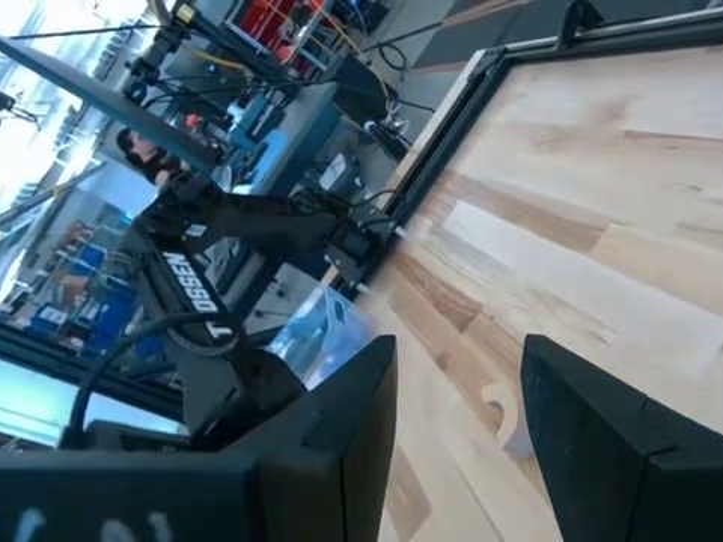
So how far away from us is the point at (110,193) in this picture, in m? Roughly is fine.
4.39 metres.
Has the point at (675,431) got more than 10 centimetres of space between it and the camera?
No.
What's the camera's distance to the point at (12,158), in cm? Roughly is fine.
438 centimetres.
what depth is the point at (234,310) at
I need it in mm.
1216 millimetres.
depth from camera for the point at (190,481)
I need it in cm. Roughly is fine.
4 centimetres.
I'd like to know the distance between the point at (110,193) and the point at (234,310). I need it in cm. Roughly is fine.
373 centimetres.
